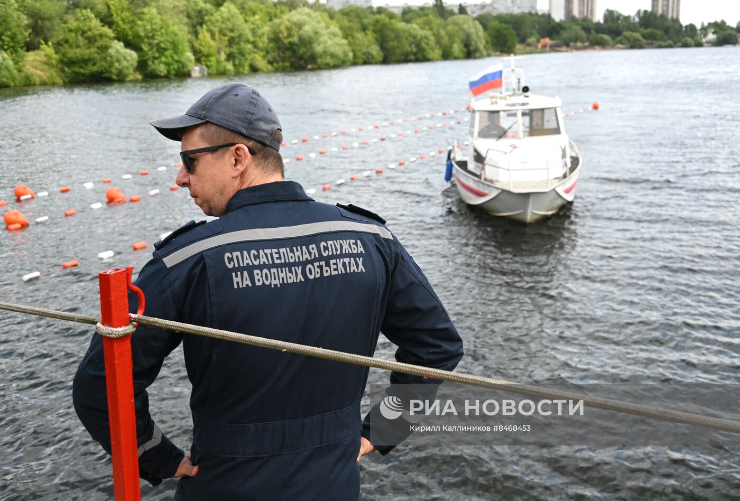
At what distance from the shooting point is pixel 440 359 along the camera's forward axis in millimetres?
2826

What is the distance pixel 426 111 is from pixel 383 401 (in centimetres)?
3829

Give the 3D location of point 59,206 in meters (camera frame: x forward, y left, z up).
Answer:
(18.17, 8.23, 1.16)

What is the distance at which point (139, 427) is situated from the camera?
2.59 meters

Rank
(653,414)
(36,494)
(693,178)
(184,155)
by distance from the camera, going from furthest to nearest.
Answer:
(693,178) → (36,494) → (184,155) → (653,414)

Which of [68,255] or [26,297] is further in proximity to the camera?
[68,255]

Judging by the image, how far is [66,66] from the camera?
6234cm

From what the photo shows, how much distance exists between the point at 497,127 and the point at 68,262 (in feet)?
35.2

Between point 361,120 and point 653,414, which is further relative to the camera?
point 361,120

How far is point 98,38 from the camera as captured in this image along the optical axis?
2537 inches

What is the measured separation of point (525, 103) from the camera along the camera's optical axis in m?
17.7

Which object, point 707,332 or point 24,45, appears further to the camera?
point 24,45

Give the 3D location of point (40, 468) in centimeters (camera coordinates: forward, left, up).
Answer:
(730, 351, -232)

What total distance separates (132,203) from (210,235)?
17.5 m

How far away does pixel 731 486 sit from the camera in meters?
6.95

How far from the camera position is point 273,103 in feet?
147

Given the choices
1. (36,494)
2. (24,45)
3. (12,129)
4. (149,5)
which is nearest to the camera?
(36,494)

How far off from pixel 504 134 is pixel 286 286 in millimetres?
16117

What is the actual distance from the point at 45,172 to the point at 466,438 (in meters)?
19.5

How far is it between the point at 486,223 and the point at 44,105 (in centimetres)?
3529

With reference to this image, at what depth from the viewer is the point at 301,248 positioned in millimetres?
2404

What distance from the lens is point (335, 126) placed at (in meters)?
33.8

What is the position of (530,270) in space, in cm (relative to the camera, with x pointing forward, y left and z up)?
(1337, -314, -40)
